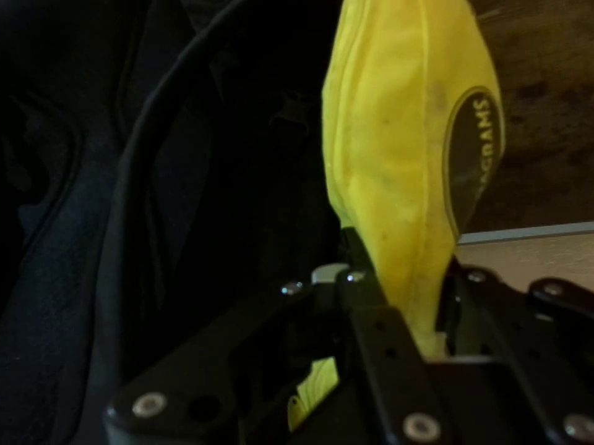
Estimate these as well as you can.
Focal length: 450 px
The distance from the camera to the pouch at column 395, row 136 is 13 centimeters.
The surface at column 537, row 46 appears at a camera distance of 33 centimeters.
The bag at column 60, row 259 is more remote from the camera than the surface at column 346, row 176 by 17 centimeters.
